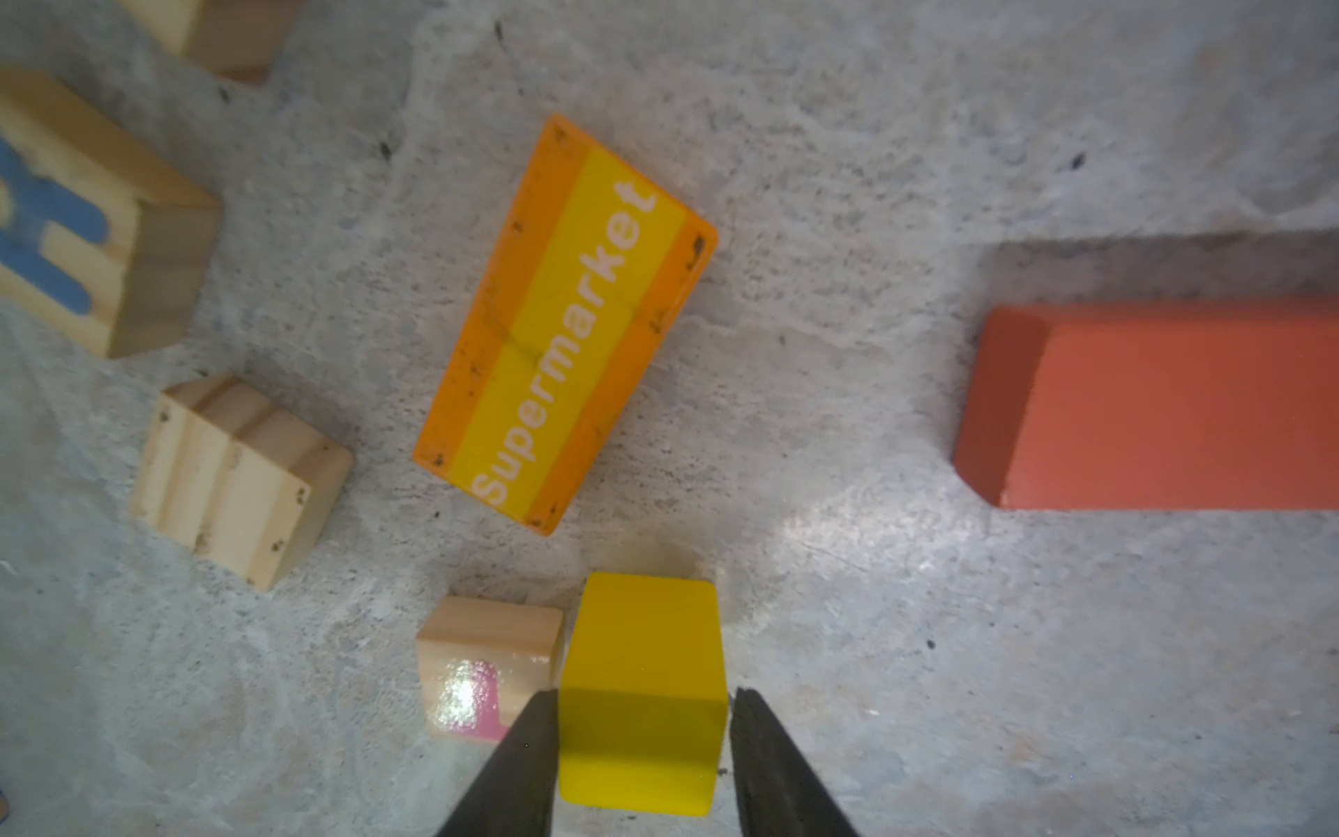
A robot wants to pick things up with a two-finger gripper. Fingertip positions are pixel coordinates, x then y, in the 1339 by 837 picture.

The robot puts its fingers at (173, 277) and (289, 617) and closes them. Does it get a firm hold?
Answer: No

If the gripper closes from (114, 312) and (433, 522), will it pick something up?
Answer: No

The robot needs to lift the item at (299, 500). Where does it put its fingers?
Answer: [[82, 393], [432, 549]]

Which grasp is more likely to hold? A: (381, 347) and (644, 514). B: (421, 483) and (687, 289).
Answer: A

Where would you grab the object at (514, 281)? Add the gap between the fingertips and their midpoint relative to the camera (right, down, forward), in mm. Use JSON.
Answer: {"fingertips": [[432, 261], [684, 419]], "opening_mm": 51, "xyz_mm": [-15, -17, 85]}

